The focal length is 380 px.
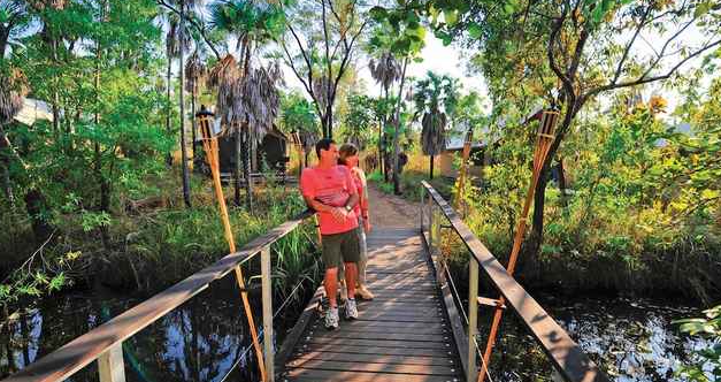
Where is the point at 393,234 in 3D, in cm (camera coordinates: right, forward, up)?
(70, 780, -89)

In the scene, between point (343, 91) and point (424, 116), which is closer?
point (424, 116)

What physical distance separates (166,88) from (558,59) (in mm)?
21663

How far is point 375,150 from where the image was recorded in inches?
1285

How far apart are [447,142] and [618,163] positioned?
16.9 m

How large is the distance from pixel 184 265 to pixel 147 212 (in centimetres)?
337

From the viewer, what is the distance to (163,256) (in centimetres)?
814

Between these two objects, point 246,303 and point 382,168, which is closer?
point 246,303

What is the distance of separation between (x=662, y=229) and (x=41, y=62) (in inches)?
438

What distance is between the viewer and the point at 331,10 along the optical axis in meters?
13.1

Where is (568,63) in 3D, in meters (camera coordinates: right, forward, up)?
(3.52, 6.34, 2.14)

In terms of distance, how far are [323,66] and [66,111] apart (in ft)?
31.0

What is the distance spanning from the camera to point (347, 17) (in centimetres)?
1323

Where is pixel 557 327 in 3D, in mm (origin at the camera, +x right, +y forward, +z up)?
(618, 1162, -428)

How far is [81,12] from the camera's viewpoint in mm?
6604

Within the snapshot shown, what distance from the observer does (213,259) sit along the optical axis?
25.9ft

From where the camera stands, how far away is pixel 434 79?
22.5 metres

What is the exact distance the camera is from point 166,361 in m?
5.54

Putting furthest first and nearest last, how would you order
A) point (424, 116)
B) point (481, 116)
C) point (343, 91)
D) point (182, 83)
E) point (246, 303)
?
1. point (343, 91)
2. point (424, 116)
3. point (182, 83)
4. point (481, 116)
5. point (246, 303)

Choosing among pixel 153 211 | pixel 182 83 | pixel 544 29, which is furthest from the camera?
pixel 182 83

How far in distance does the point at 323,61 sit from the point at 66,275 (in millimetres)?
10463

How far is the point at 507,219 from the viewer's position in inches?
299

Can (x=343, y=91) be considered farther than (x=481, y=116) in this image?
Yes
